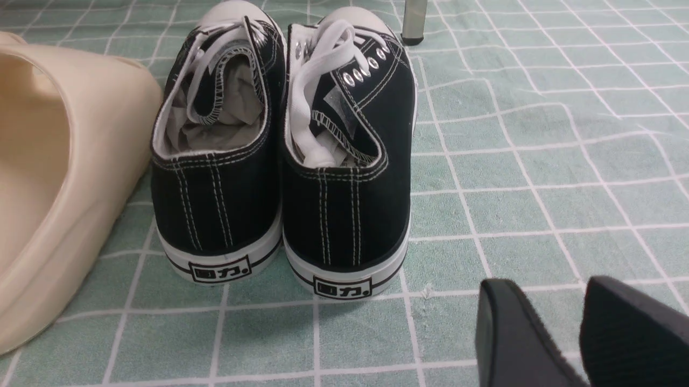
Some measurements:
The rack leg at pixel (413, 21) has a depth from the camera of 45.7 cm.
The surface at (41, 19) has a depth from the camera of 51.1 cm.
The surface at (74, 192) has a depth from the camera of 26.3 cm.
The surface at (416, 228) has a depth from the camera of 29.3 cm.
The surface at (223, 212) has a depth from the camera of 23.4 cm.
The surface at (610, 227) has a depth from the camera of 29.2 cm.
